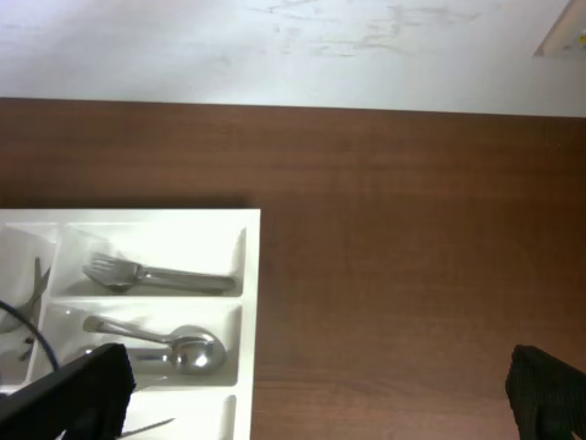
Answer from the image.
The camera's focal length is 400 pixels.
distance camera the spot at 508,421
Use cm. 46.9 centimeters
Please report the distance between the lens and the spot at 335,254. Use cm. 55.4 centimeters
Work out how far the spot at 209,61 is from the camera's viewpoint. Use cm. 56.8 centimeters
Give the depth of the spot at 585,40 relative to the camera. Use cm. 46.6 centimeters
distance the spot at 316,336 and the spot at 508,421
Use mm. 256 millimeters
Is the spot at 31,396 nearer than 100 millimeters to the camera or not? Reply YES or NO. YES
